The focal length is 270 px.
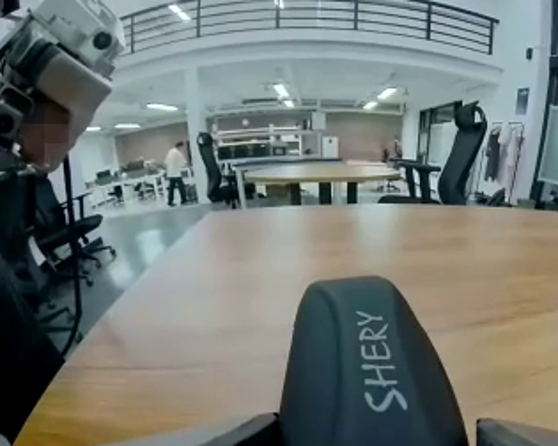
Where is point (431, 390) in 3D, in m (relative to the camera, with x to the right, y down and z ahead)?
(0.053, 0.061, 0.075)

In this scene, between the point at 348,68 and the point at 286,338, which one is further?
the point at 348,68

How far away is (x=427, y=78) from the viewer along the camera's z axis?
13.078ft

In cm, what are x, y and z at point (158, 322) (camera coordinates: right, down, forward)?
(-12.0, 9.0, 25.5)

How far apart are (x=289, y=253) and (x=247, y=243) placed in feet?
0.296

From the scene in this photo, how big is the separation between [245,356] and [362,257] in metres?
0.209

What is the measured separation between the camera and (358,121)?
479.7 centimetres

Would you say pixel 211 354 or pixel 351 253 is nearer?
pixel 211 354

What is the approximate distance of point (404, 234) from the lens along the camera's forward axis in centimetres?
41.5

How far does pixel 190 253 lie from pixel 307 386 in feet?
1.196

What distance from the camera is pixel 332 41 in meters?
3.852

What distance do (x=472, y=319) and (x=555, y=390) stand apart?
9.6cm

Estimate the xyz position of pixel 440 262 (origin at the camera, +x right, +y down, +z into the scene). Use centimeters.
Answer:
(20.3, 4.5, 29.9)

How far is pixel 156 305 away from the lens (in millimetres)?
288

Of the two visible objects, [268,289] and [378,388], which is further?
[268,289]

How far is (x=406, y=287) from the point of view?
0.252 m

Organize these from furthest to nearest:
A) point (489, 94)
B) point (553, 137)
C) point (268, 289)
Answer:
point (489, 94) > point (553, 137) > point (268, 289)

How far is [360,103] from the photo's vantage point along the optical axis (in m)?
4.777

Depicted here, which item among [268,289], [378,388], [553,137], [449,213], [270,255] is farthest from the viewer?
[553,137]

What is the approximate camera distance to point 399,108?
464.8 centimetres

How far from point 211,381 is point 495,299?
26.7 centimetres

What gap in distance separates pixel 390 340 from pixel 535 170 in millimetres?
4699

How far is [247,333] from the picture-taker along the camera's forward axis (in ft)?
0.719
